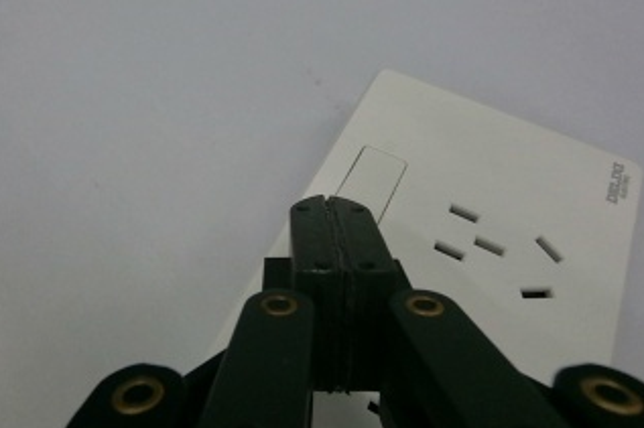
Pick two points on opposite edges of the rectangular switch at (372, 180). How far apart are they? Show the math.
Actual size ≈ 1.4 cm
Edges: (350, 167), (392, 192)
Apparent size = √((392 - 350)² + (192 - 167)²) = 49 px
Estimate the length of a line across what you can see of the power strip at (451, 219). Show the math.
Actual size ≈ 8.4 cm
Edges: (319, 169), (623, 284)
Apparent size = √((623 - 319)² + (284 - 169)²) = 325 px
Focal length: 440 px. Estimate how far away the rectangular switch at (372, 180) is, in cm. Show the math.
Depth = focal length × actual size / apparent size = 440 × 1.4 / 49 = 12.6 cm
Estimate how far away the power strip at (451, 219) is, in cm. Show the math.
Depth = focal length × actual size / apparent size = 440 × 8.4 / 325 = 11.4 cm
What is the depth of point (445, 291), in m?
0.110
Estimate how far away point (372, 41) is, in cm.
18.9
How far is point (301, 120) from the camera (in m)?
0.167
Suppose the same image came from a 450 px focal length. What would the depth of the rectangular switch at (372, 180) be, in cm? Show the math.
Depth = focal length × actual size / apparent size = 450 × 1.4 / 49 = 12.9 cm
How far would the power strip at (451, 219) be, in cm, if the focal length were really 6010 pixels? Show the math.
Depth = focal length × actual size / apparent size = 6010 × 8.4 / 325 = 155.3 cm
